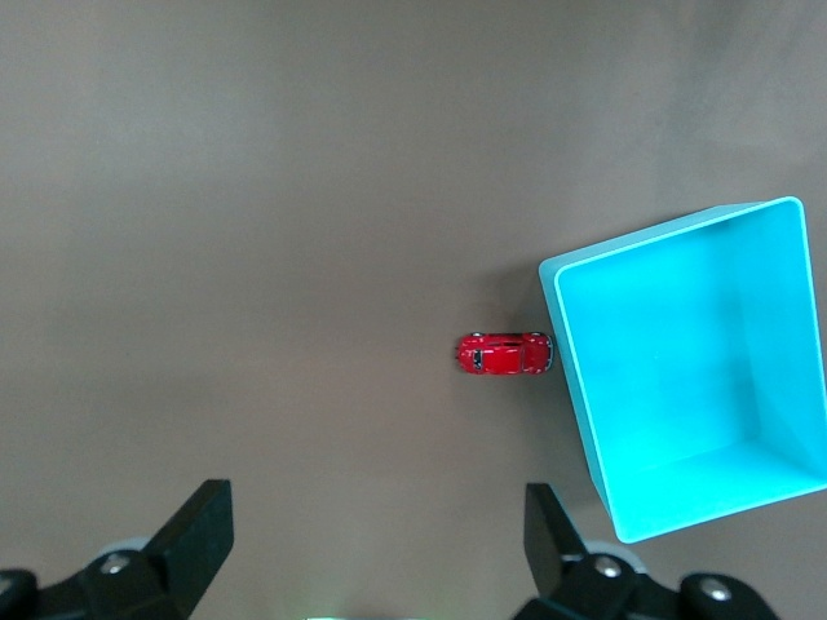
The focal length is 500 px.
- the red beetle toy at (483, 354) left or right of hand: right
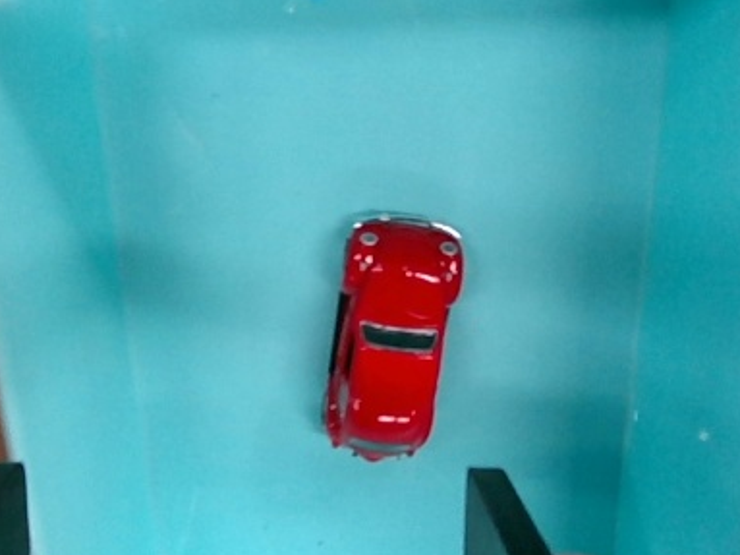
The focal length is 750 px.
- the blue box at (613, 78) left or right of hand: right
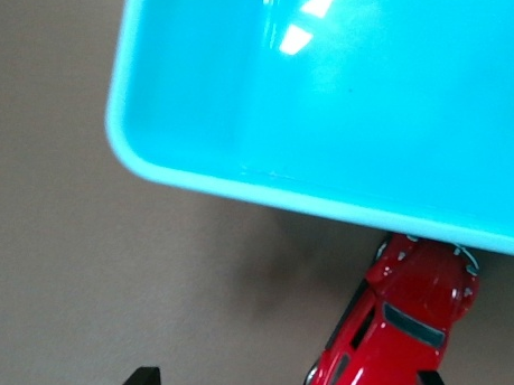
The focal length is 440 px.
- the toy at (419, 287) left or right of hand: right
